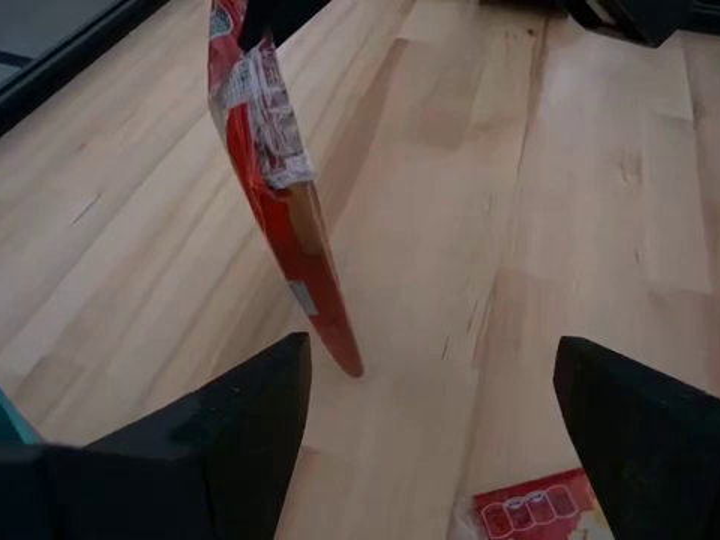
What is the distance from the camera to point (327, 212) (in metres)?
0.334

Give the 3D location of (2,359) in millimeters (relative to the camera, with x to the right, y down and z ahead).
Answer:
(-190, 48, 270)

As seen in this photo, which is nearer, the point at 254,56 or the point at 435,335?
the point at 254,56

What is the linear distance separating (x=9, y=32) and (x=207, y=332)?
264.0 centimetres

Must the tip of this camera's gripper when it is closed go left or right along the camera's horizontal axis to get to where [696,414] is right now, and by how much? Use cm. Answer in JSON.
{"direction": "right", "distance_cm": 2.9}

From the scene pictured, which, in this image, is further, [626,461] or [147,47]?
[147,47]

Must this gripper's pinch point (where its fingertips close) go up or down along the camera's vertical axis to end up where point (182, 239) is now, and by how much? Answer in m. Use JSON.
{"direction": "up", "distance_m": 0.040}

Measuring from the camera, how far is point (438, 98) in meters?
0.414

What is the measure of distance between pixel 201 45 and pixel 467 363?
1.288ft

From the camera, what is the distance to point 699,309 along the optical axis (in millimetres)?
279

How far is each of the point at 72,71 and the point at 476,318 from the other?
0.402 meters

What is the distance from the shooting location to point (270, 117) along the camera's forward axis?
129mm

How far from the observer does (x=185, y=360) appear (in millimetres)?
267

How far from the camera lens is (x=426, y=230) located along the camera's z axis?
0.323 m

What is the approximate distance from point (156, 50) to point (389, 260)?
1.065 feet

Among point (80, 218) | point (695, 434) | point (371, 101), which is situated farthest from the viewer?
point (371, 101)

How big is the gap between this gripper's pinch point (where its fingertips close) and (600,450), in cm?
3.7

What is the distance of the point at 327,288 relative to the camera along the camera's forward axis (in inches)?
6.38

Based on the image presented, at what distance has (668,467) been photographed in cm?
6.6

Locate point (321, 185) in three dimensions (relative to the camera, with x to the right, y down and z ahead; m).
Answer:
(-0.027, -0.060, 0.351)

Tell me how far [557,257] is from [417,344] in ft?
0.371

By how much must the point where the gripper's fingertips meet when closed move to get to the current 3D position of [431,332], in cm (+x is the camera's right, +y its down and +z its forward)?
(2.3, 1.5, 16.7)

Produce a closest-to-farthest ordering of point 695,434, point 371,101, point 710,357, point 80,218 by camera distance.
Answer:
point 695,434 < point 710,357 < point 80,218 < point 371,101

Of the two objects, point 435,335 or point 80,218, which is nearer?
point 435,335

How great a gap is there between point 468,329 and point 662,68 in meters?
0.357

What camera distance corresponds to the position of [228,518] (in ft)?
0.219

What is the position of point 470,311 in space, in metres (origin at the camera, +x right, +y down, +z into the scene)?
(0.065, 0.024, 0.283)
